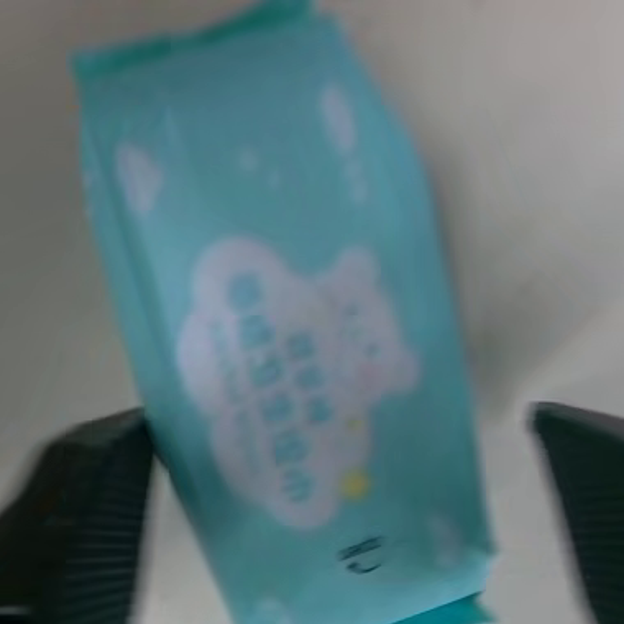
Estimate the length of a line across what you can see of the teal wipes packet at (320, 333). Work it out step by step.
Actual size ≈ 4.4 cm
Edge pixels: (136, 386), (452, 296)
Size in pixels = √((452 − 136)² + (386 − 296)²) = 329 px
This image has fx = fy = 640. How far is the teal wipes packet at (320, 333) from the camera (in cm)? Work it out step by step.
Distance = focal length × actual size / size in pixels = 640 × 4.4 / 329 = 8.6 cm
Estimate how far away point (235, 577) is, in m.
0.09
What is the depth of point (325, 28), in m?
0.09
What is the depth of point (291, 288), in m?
0.08
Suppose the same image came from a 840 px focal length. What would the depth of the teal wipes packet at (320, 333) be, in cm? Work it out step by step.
Distance = focal length × actual size / size in pixels = 840 × 4.4 / 329 = 11.2 cm
